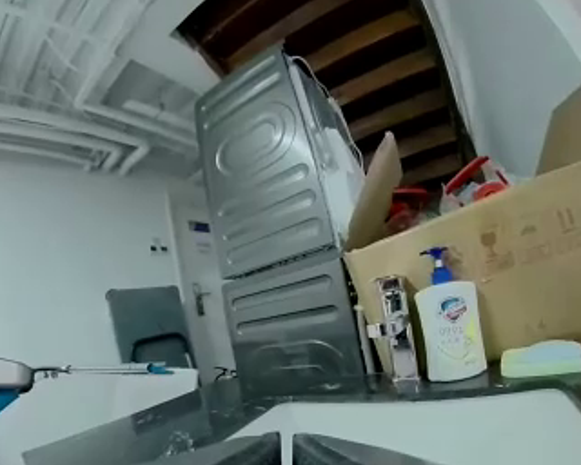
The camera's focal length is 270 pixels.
[request] As seen in the photo, which lies farther from the camera: the spot at 97,118 or the spot at 471,326?
[reply] spot at 97,118
[request] Which one is deeper in the image, the spot at 476,211 or the spot at 202,398?
[reply] spot at 202,398
[request] Which one is more distant from the lens: the spot at 167,418 or the spot at 98,120?
[reply] spot at 98,120
[request] Tell me the distance from the viewpoint to the spot at 100,289. Measure in cm. Round it. Number only.
[reply] 193
